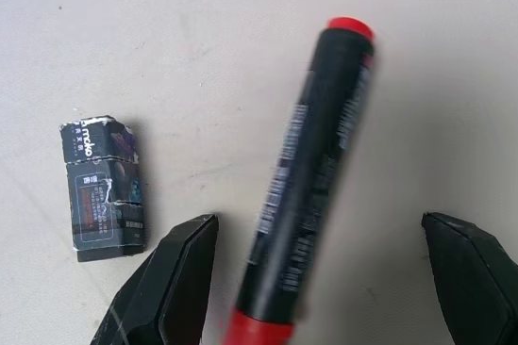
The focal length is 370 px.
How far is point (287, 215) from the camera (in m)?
0.111
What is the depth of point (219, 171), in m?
0.121
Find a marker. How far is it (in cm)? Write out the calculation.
Position in the image: (326, 110)
Endpoints: (264, 205), (322, 222)
Apparent size = sqrt((322 - 264)**2 + (222 - 205)**2) = 60 px
True size ~ 1.9 cm
Distance = focal length * true size / apparent size = 370 * 1.9 / 60 = 11.7 cm
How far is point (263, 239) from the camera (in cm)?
11.3
